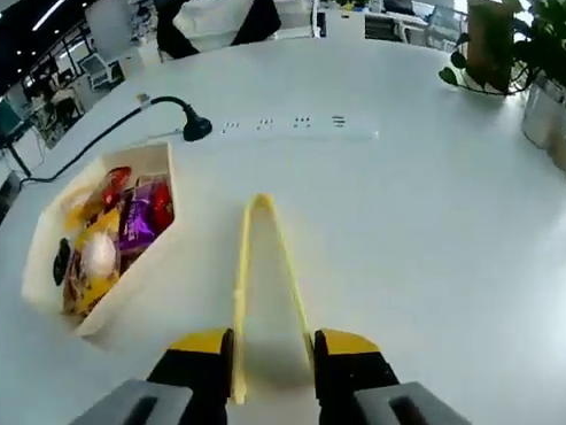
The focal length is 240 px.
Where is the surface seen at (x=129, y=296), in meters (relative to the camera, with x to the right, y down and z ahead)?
(-0.112, 0.061, 0.142)

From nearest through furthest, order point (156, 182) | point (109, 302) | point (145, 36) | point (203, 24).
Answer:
point (109, 302), point (156, 182), point (203, 24), point (145, 36)

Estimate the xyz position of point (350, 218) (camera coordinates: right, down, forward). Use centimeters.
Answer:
(5.0, 0.4, 17.3)

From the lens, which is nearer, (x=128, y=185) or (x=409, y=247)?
(x=409, y=247)

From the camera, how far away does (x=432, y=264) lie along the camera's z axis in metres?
0.141

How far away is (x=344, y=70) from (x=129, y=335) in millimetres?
482

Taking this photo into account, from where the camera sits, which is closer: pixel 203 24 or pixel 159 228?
pixel 159 228

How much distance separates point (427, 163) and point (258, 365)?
223mm

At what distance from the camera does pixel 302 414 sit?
9.5 centimetres

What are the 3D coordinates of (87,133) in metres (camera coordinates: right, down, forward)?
(-0.438, -0.185, 0.393)

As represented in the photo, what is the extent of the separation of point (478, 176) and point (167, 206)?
0.292 meters

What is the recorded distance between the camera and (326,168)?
0.210 metres

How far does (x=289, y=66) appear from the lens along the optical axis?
0.417 metres

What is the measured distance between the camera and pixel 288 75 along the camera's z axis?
0.379 m

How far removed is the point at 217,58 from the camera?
0.561 meters

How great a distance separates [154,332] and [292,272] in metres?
0.102

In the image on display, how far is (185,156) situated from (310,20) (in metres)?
2.068

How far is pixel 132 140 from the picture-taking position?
30.3cm

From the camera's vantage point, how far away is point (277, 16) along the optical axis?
62.9cm

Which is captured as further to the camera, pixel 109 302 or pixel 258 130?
pixel 258 130

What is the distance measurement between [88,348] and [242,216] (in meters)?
0.169

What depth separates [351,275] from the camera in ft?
0.476

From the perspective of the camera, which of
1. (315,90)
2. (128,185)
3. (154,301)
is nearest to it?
(154,301)
